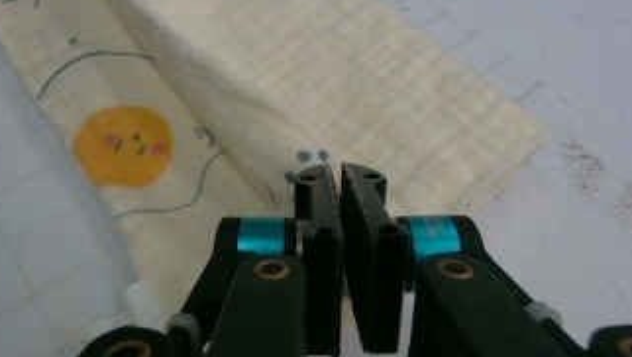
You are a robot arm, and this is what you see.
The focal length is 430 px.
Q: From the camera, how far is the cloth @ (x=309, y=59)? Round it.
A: 7 in.
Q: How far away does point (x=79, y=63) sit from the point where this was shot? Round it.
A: 7 in.
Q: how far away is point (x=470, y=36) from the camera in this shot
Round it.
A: 8 in.
